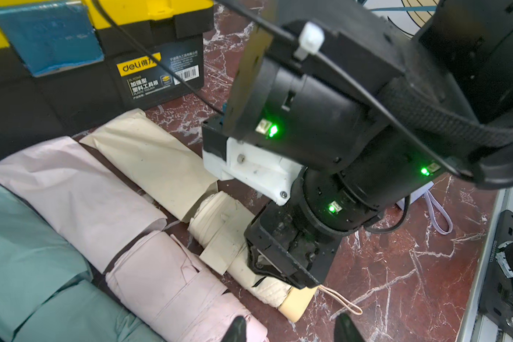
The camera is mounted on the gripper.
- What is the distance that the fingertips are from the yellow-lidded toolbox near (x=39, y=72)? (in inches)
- It's 12.7 inches.
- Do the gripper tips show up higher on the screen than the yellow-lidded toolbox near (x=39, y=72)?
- No.
